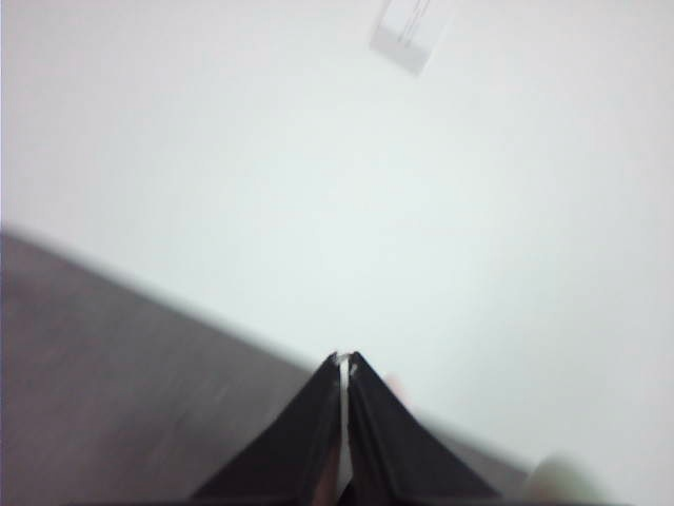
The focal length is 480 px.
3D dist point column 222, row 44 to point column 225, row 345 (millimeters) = 429
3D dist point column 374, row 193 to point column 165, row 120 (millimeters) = 317
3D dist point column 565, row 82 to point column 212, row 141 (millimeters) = 531
